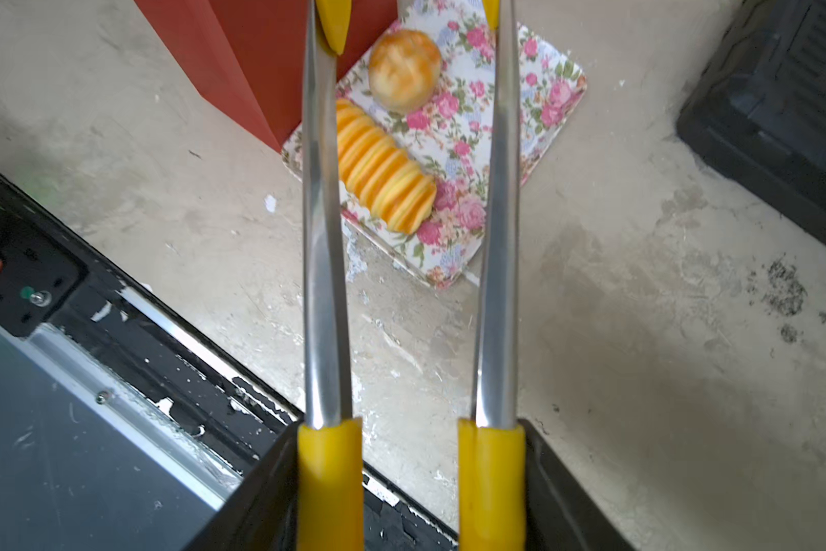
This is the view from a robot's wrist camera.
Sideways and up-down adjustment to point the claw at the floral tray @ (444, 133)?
Right 1.5 inches; up 0.7 inches
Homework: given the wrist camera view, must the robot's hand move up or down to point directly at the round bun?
Up
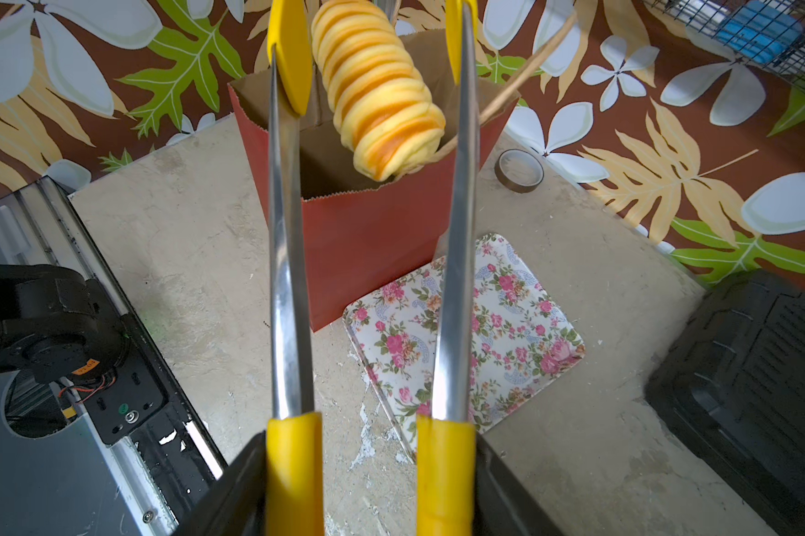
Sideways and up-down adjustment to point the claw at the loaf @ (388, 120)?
Right 0.5 inches; up 3.2 inches
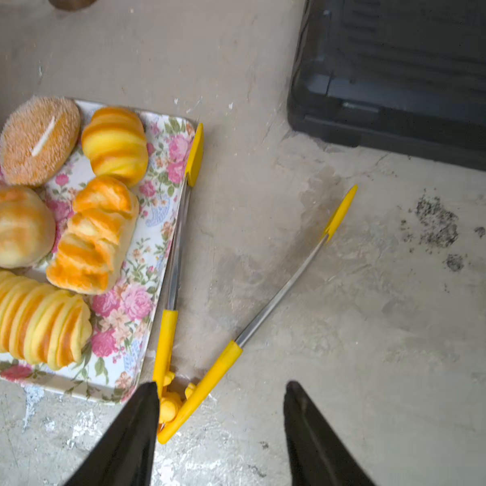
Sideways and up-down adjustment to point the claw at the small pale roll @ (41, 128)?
Left 7.5 inches; up 2.3 inches
